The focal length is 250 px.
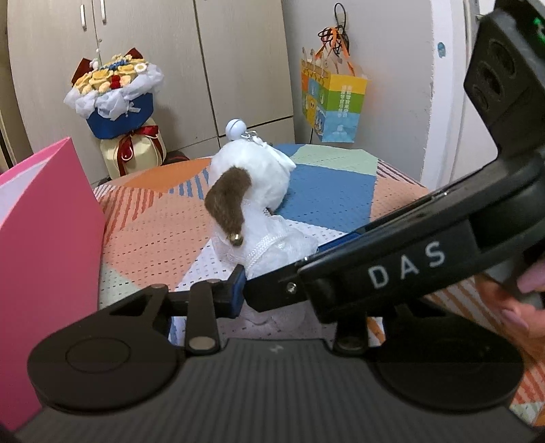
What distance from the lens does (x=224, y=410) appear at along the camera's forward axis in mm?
36

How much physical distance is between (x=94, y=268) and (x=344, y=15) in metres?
0.81

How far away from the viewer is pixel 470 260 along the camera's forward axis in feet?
0.16

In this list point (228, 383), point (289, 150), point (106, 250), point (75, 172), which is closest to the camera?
point (228, 383)

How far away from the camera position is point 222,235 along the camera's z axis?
0.15 meters

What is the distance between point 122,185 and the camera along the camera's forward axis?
13.86 inches

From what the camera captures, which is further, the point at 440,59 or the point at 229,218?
the point at 440,59

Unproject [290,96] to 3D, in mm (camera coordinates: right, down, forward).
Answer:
(63, -476, 990)

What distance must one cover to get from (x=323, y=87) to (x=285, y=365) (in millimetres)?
676

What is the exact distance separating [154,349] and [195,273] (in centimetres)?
13.8

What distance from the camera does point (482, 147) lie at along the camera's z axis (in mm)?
587

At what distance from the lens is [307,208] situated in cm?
24.8

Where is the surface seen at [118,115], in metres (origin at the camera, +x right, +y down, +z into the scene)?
(-0.372, -0.226, 0.491)

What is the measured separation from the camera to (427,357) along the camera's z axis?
1.87 inches

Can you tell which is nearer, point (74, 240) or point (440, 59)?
point (74, 240)

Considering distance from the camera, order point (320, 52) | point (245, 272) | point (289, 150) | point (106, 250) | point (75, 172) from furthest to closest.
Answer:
point (320, 52) > point (289, 150) > point (106, 250) > point (75, 172) > point (245, 272)

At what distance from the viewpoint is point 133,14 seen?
0.54 metres

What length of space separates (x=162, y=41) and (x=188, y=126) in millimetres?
333

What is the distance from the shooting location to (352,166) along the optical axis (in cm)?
31.8

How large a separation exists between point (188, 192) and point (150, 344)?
261mm

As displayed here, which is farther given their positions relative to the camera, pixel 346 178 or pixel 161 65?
pixel 161 65

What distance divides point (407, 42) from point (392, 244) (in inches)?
23.93

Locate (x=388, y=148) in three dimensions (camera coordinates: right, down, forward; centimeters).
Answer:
(30.8, -16.8, 63.1)
